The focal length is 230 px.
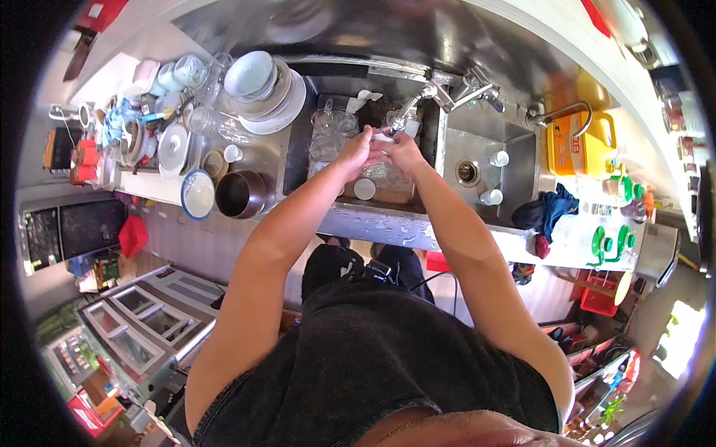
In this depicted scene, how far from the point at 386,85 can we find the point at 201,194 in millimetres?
697

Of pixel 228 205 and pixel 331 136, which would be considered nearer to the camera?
pixel 228 205

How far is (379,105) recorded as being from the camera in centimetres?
72.4

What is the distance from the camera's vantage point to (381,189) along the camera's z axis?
808mm

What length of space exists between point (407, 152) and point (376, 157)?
0.365ft

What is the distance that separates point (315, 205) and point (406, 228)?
31.1cm

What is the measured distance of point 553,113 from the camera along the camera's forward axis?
0.517 m

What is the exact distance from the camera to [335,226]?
24.26 inches

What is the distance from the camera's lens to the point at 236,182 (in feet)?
1.612

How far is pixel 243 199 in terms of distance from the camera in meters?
0.506

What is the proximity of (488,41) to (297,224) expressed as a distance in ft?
2.068

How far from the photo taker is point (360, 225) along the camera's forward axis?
61.5cm

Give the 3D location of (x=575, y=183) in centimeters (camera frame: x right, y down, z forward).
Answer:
(84.0, -14.0, 62.2)

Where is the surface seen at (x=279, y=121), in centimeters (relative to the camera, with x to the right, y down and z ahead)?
(-23.3, -26.7, 55.8)

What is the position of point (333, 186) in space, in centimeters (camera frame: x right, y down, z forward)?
(-5.8, -6.0, 42.4)

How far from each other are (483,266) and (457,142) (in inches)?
23.80

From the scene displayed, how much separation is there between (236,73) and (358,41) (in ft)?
1.589

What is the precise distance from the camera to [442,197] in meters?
0.407

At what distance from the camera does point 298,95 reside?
0.545m
